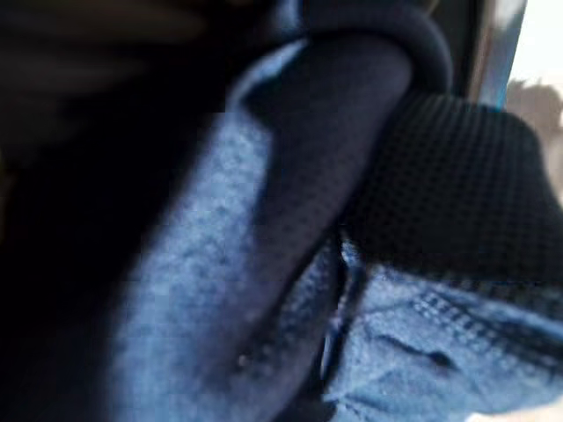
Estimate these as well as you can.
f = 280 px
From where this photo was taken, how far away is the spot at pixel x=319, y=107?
Approximately 5.8 centimetres.
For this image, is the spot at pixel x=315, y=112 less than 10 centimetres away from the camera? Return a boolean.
True
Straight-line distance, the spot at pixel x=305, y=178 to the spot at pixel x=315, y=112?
Approximately 1.4 centimetres.
